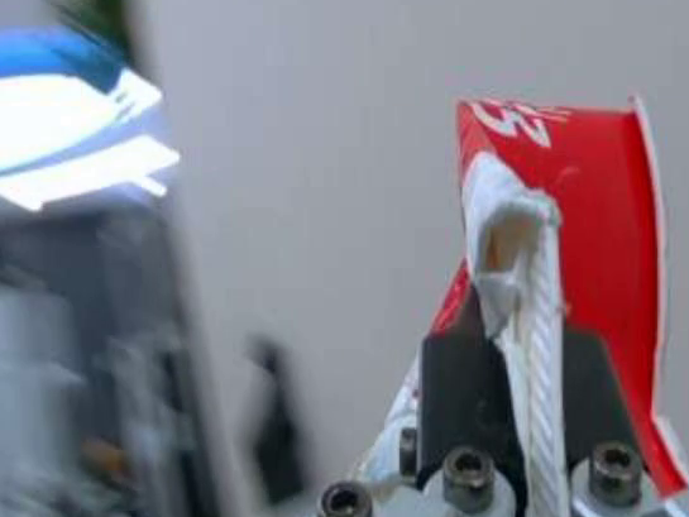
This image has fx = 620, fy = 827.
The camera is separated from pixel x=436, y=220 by 92 centimeters.
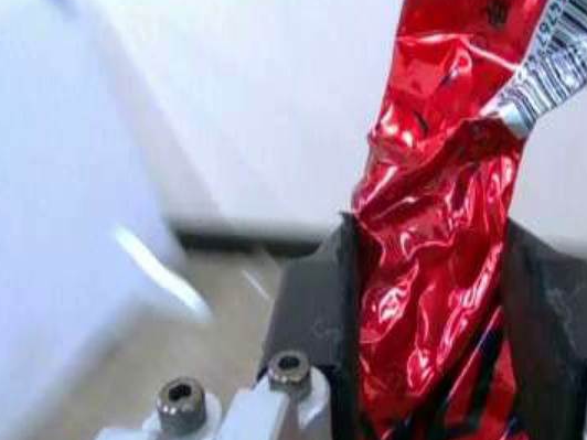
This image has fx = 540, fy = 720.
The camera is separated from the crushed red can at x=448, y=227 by 13 centimeters.
